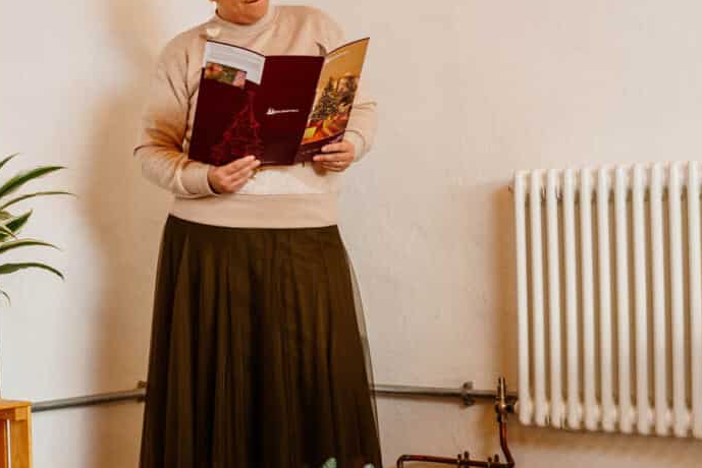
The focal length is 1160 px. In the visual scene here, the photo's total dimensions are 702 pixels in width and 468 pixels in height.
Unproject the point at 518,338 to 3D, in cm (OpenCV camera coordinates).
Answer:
(38, 24, 268)

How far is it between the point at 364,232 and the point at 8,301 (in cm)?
92

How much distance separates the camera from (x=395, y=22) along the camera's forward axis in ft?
9.73

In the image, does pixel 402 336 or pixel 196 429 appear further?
pixel 402 336

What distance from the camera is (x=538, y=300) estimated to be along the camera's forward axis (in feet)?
8.53

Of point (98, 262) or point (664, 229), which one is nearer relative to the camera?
point (664, 229)

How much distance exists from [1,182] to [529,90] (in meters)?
1.28

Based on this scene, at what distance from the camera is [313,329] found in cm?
245

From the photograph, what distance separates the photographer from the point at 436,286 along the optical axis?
9.50 ft

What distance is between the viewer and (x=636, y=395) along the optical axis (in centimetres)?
248

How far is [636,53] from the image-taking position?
255 centimetres

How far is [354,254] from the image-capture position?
3.06 meters

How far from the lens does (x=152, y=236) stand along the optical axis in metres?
3.17

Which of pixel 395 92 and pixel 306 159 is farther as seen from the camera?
pixel 395 92

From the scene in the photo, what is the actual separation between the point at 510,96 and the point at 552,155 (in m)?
0.18

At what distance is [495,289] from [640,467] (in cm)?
52

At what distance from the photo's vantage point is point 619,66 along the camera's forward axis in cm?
258

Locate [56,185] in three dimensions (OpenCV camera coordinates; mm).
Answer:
(-747, -123, 2915)

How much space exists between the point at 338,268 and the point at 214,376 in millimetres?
354

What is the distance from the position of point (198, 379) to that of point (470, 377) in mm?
705

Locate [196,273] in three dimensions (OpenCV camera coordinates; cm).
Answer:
(-34, 8, 250)
